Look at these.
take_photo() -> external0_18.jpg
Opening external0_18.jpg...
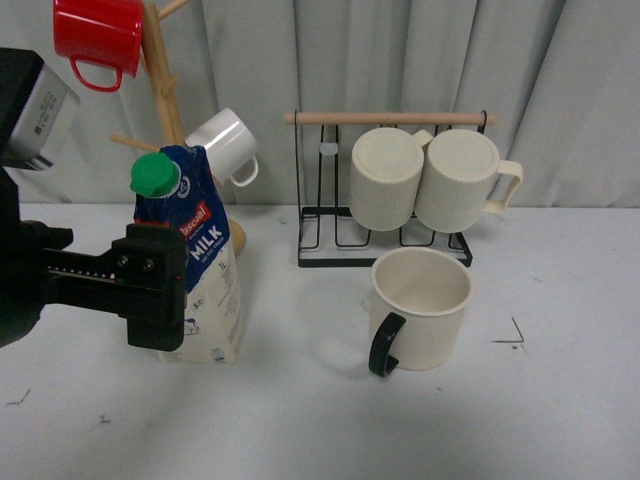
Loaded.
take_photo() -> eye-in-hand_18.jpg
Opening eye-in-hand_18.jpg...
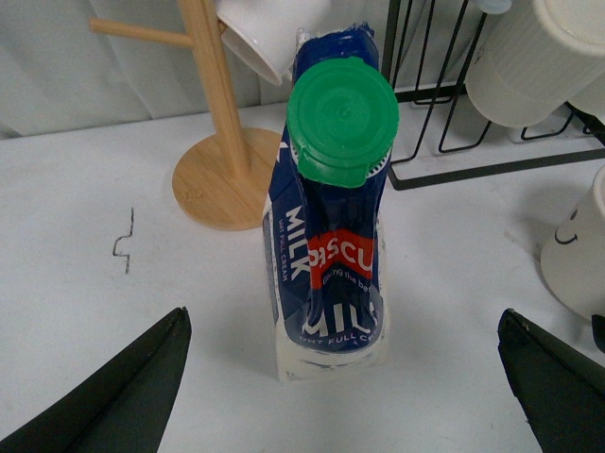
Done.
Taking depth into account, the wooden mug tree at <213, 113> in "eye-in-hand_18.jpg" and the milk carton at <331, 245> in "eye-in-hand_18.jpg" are 8.1in apart.
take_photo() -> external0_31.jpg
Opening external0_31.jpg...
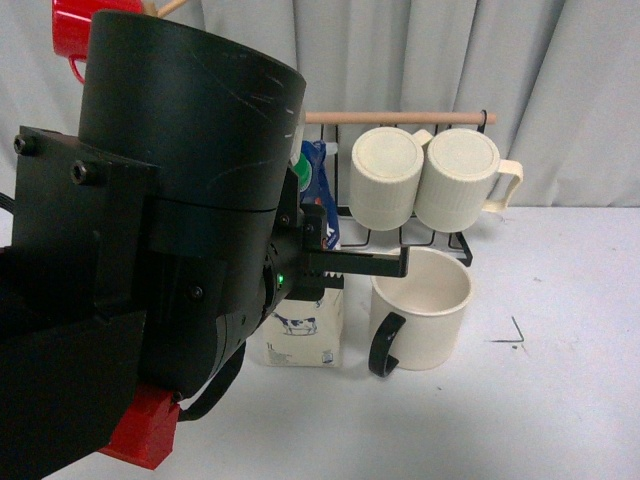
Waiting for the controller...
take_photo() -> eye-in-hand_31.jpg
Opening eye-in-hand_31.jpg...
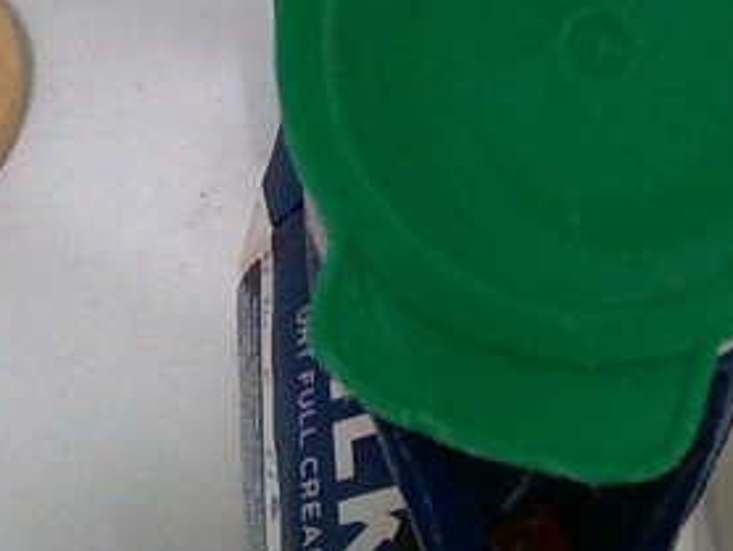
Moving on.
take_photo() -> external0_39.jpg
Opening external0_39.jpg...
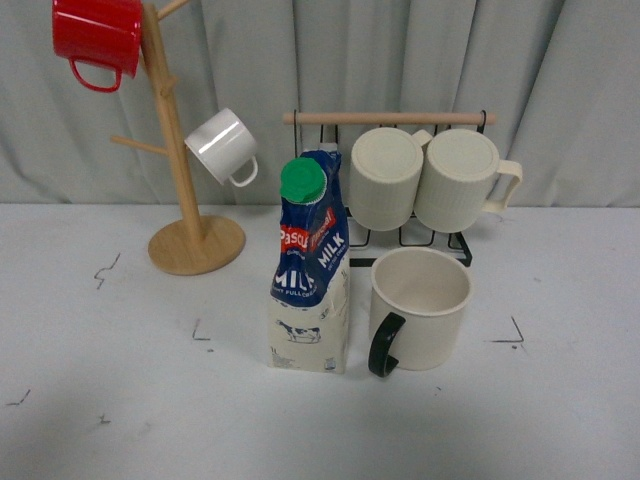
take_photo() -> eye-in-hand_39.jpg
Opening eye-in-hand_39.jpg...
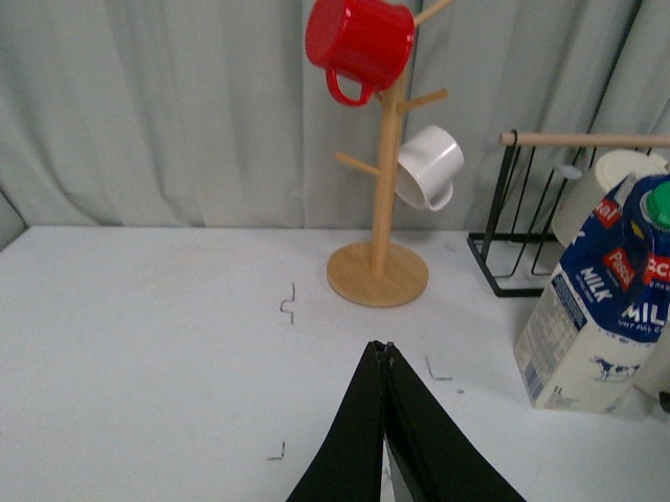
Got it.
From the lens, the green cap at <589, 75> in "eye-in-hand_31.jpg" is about 2.2in away.
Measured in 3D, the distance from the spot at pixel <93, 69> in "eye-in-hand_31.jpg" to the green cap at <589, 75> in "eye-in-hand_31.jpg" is 10.9in.
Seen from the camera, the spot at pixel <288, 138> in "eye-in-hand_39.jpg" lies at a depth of 19.8in.
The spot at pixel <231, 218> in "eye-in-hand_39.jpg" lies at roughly 23.1in from the camera.
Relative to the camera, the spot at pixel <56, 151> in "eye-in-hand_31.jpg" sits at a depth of 11.6in.
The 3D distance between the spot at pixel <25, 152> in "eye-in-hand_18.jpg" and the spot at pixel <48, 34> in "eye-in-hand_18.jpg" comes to 5.8in.
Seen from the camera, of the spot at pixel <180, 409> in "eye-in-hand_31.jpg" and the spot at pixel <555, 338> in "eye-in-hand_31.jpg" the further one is the spot at pixel <180, 409> in "eye-in-hand_31.jpg".
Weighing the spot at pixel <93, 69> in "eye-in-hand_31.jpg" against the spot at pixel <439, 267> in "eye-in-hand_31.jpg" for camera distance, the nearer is the spot at pixel <439, 267> in "eye-in-hand_31.jpg".
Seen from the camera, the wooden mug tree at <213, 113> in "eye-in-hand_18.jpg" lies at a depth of 11.2in.
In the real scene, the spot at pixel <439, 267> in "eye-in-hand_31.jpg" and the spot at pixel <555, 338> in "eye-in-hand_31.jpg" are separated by 0.3in, point to point.
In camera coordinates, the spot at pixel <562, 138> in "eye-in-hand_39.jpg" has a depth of 18.1in.
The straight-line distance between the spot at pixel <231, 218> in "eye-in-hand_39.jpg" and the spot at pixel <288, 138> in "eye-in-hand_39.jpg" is 5.9in.
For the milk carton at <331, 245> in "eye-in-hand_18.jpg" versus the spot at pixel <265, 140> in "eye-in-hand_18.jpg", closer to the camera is the milk carton at <331, 245> in "eye-in-hand_18.jpg".
